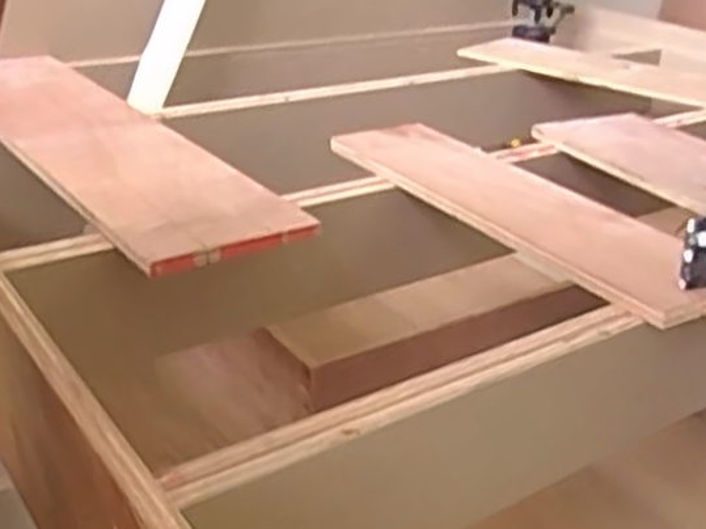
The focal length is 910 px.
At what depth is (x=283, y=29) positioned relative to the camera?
6.261ft

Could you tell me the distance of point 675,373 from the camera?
88.5 cm

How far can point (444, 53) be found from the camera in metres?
1.838

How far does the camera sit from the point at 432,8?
74.89 inches

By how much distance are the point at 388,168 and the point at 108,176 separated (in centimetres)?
33.3

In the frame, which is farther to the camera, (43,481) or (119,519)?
(43,481)

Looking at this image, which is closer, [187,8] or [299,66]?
[187,8]

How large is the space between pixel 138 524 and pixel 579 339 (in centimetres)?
44.3

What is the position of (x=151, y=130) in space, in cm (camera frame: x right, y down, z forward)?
(-26.7, -17.8, 120.0)

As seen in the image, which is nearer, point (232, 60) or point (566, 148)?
point (566, 148)

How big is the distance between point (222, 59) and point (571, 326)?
1.258 meters

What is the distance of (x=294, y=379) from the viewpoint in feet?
4.040

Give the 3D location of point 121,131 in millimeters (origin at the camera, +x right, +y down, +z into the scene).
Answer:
(-303, -174, 1185)

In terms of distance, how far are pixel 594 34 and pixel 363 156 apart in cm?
94.6

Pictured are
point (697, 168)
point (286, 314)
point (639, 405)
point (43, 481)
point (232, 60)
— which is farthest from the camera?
point (232, 60)

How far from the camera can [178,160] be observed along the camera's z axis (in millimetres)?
1115

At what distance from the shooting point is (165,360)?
1404 mm

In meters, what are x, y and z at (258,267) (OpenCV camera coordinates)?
(-0.134, 0.005, 1.285)

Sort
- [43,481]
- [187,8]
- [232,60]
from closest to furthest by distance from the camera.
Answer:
[43,481], [187,8], [232,60]

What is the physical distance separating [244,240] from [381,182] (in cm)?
26.6

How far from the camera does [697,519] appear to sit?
1158mm

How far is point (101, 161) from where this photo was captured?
3.550ft

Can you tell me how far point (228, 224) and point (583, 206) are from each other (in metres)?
0.396
